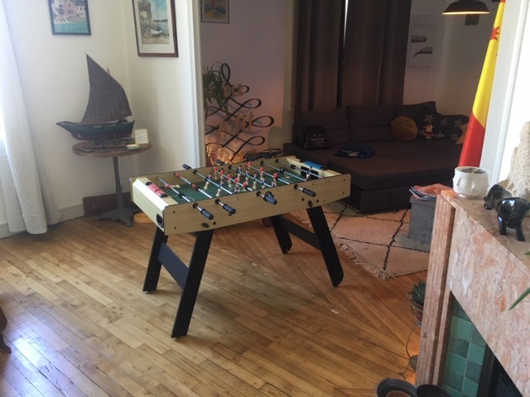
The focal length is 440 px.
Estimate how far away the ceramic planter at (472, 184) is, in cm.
145.7
